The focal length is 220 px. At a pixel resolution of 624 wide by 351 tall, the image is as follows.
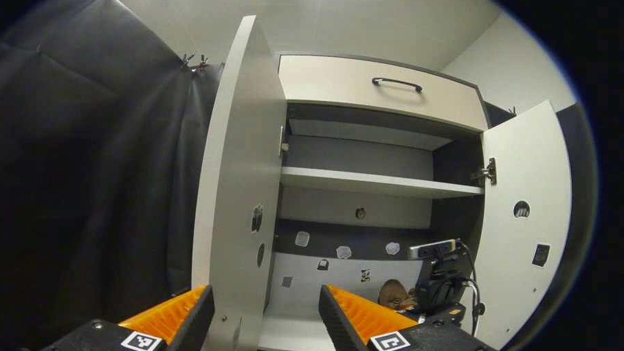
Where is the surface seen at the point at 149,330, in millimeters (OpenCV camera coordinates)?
(-72, 83, 56)

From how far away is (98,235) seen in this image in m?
0.347

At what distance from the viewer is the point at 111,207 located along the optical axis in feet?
1.341

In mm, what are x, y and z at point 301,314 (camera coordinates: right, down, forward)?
(-9, 468, 534)

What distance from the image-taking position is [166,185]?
2.154 feet

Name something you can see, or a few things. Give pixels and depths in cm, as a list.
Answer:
- dark handle (397,83): 41.8 cm
- cabinet (377,181): 40.3 cm

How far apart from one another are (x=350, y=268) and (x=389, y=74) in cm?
60.4

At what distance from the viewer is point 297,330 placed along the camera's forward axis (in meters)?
0.438

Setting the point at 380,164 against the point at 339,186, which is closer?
the point at 339,186

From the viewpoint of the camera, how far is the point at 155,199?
1.965 feet

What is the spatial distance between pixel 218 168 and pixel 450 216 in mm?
622

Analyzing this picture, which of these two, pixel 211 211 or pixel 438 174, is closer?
pixel 211 211

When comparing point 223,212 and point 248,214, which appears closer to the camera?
point 223,212

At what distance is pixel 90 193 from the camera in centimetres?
33.5

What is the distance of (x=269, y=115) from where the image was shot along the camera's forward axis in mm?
276

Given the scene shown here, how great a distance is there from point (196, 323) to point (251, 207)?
0.149 metres

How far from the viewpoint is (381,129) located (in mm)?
538

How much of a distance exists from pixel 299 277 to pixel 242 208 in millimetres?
525
